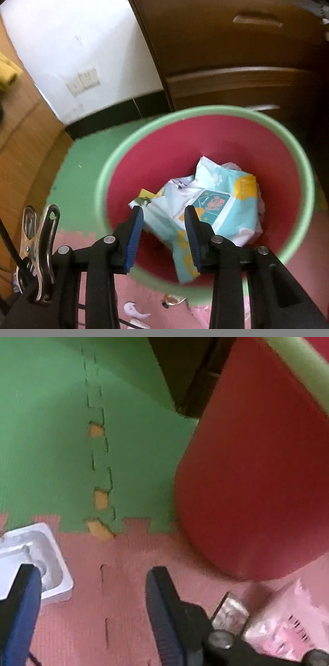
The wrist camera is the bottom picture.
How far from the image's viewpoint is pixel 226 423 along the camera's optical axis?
0.29m

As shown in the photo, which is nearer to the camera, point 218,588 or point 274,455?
point 274,455

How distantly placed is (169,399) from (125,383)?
7.7 centimetres

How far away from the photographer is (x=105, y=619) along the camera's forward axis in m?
0.31

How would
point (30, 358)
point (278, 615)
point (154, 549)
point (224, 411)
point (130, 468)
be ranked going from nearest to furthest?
point (224, 411) → point (278, 615) → point (154, 549) → point (130, 468) → point (30, 358)

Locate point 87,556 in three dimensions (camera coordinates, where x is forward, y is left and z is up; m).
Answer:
(0.343, 0.078, -0.058)

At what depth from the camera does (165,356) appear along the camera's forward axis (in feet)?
1.86

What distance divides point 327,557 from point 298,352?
376 mm

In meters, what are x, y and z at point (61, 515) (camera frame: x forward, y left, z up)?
(0.356, 0.111, -0.015)

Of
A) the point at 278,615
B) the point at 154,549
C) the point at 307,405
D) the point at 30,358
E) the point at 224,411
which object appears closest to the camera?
the point at 307,405

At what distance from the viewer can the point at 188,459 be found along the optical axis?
1.203 feet

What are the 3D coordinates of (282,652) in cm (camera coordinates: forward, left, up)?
(31.1, -12.8, -15.3)

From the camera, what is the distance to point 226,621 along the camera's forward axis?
353 millimetres

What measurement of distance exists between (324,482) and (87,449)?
0.29 m

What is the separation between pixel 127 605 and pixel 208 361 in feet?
1.10

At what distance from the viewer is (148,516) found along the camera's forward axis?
398mm

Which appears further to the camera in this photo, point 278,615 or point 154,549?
point 154,549

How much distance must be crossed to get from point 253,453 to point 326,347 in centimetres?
20.3

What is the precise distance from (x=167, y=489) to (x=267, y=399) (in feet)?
0.71

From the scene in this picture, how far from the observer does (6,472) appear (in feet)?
1.18

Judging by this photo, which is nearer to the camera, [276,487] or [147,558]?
[276,487]

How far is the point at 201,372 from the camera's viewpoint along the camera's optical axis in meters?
0.46

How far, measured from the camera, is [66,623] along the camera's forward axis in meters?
0.30
